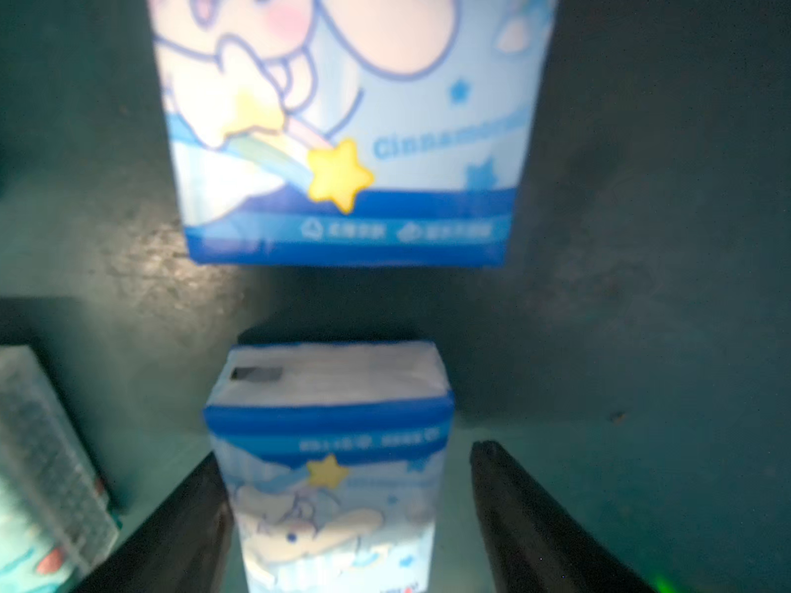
[INFO] side offset from the jaws to the light blue cartoon packet at pixel <327, 418>: left: 0.5cm
[INFO] the light blue cartoon packet at pixel <327, 418> vertical offset from gripper line, gripper frame: up: 3.6cm
[INFO] the light blue cartoon packet at pixel <327, 418> camera distance: 6.5cm
